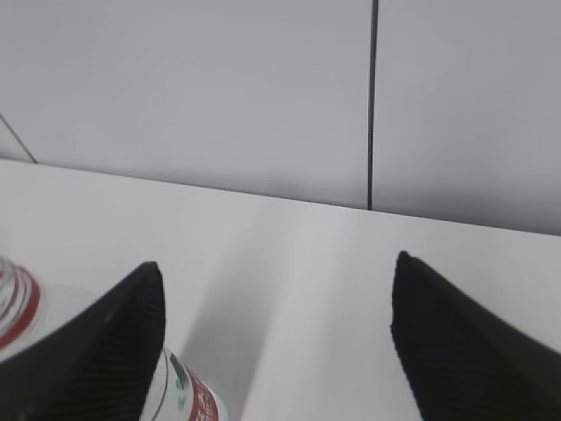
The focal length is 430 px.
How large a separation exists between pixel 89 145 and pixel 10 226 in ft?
0.39

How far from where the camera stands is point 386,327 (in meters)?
0.34

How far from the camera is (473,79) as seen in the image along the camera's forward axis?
302mm

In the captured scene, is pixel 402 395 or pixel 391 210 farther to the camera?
pixel 391 210

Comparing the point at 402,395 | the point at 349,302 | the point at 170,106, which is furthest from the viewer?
the point at 170,106

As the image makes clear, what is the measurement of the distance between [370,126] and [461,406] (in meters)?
0.30

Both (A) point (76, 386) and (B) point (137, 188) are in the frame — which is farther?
(B) point (137, 188)

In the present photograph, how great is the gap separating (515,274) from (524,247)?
0.03 m

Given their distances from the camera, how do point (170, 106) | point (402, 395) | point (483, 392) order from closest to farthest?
point (483, 392)
point (402, 395)
point (170, 106)

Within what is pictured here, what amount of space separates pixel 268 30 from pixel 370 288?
219 millimetres

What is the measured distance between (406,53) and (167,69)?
196 millimetres

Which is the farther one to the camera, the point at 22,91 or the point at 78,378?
the point at 22,91

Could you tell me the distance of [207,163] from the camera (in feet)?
1.50

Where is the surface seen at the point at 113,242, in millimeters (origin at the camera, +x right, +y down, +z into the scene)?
(-168, 32, 438)

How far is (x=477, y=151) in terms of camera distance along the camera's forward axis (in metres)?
0.35

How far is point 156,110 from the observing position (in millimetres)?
411

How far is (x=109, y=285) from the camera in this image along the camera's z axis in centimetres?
40.7

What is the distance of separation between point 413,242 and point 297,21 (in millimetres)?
209

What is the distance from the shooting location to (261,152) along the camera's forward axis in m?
0.42

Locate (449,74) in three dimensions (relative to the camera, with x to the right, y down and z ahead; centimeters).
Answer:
(12.0, -9.6, 30.4)

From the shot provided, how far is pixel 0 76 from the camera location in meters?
0.43

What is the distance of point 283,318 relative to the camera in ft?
1.18

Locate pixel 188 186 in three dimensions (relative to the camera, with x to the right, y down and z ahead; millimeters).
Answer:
(-99, -26, 467)
